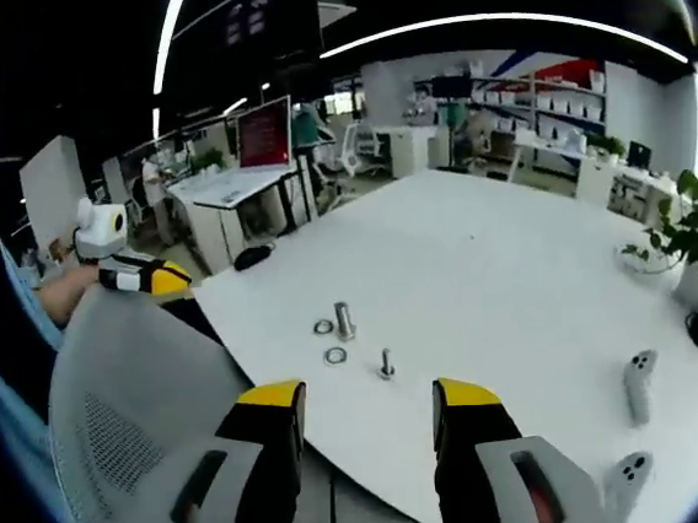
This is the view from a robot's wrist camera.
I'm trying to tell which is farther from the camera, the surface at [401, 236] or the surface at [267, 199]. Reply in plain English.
It would be the surface at [267, 199].
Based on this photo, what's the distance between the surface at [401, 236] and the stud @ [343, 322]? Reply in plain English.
About 35.9 cm, straight-line.
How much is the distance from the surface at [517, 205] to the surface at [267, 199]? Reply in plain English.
approx 232.0 cm
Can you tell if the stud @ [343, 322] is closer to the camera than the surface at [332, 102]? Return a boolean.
true
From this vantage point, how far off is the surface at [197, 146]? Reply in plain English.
Approximately 360.0 cm.
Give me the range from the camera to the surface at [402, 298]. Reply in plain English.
It's about 47.4 cm away.
